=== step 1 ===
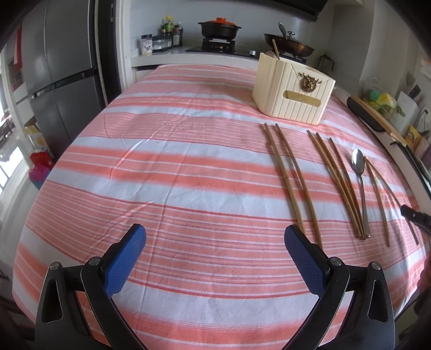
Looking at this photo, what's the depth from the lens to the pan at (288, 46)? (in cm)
62.4 centimeters
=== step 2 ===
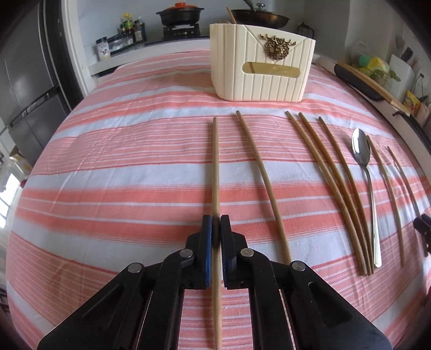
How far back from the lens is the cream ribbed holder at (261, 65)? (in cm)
19.3 centimeters
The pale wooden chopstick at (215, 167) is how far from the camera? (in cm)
15.8 centimeters
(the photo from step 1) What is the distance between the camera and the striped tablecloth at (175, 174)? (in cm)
19.5 centimeters
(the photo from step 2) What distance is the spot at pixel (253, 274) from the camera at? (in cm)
6.1 centimeters
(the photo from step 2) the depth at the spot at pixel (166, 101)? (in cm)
24.1 centimeters
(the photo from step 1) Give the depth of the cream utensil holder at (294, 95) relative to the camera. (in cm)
27.9 centimeters
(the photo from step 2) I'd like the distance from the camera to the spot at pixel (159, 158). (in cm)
16.9 centimeters
